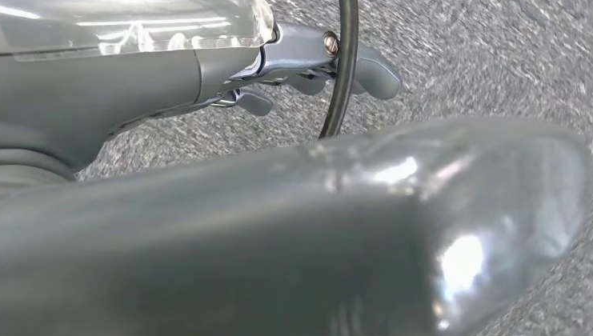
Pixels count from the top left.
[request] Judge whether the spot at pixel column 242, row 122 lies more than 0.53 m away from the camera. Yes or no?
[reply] yes
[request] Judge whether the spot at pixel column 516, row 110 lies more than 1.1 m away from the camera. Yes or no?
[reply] no
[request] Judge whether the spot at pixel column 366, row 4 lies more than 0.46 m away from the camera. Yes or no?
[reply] yes
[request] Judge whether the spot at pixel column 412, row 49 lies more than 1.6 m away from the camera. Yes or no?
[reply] no
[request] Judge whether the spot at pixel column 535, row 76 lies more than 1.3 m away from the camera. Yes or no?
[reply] no
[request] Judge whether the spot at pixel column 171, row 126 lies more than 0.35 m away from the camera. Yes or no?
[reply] yes
